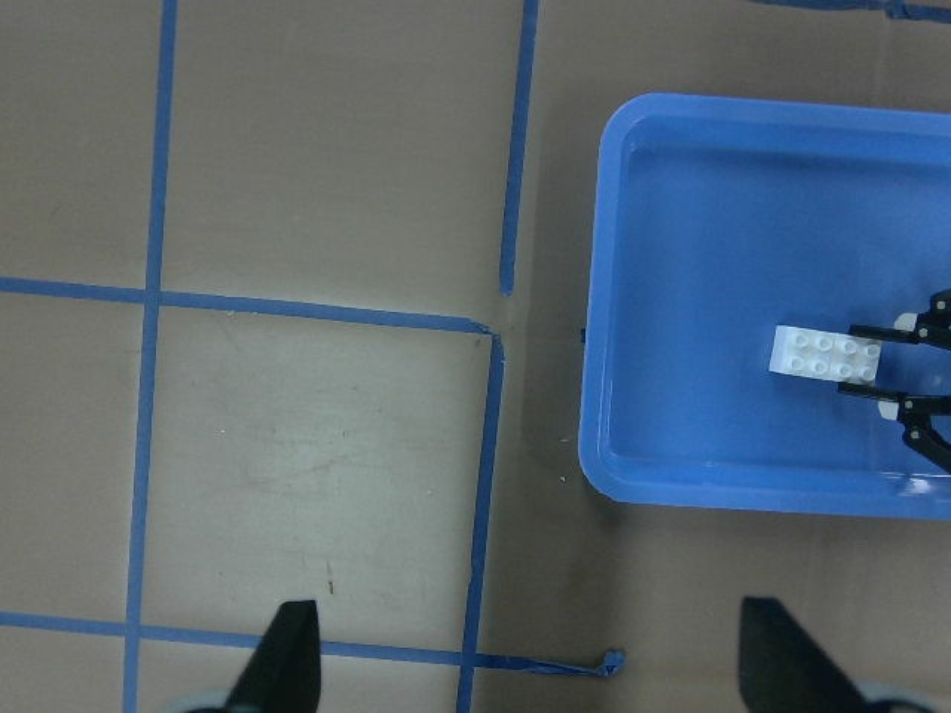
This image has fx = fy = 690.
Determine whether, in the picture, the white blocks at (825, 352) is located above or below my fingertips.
above
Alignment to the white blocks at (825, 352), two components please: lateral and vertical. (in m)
right: 0.217 metres and up: 0.027 metres
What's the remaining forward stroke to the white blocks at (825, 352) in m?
about 0.308 metres
